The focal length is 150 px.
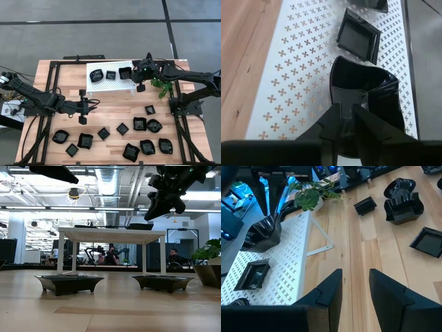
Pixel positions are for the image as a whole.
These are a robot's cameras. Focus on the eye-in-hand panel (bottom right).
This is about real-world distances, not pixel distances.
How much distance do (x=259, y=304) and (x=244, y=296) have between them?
0.054m

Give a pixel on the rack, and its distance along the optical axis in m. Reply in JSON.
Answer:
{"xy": [273, 276], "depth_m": 0.278}

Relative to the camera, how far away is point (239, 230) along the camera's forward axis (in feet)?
10.961

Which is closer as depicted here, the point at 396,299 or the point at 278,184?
the point at 396,299

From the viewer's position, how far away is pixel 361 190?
0.552 m

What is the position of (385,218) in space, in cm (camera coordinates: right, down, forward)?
(15.3, -8.6, 41.4)

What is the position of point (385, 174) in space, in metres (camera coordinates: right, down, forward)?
(0.201, -0.278, 0.539)

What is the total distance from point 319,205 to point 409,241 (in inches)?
14.79

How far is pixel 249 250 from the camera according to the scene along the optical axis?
324 mm

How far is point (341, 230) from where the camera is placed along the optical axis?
0.475 metres

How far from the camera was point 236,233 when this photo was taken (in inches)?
128.65

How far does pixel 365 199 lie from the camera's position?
0.478m

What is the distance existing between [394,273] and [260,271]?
273 millimetres

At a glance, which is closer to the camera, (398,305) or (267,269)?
(398,305)

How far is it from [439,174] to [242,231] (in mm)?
3555

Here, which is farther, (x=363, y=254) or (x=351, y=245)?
(x=351, y=245)

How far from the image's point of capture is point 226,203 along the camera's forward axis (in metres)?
3.848

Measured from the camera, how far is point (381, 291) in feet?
0.261
